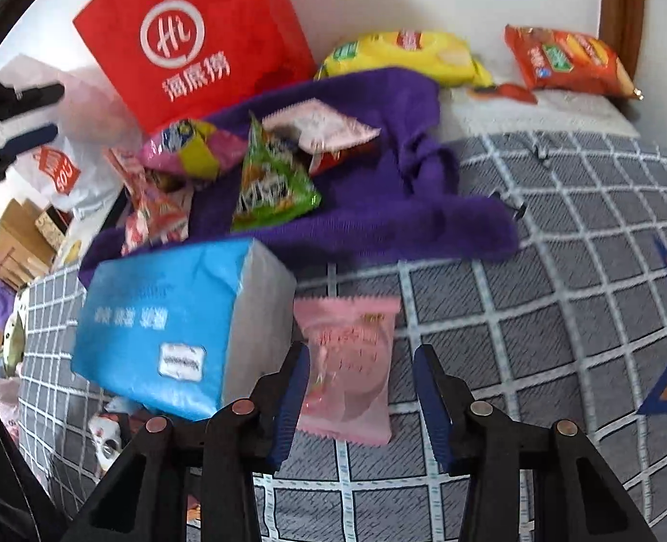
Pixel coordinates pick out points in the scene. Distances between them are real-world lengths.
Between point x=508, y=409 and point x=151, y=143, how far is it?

About 340mm.

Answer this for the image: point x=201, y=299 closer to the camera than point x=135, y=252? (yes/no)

Yes.

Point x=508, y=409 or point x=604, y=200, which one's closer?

Point x=508, y=409.

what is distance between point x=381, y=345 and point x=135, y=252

About 227mm.

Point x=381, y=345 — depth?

About 136mm.

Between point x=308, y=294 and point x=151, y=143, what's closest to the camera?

Point x=308, y=294.

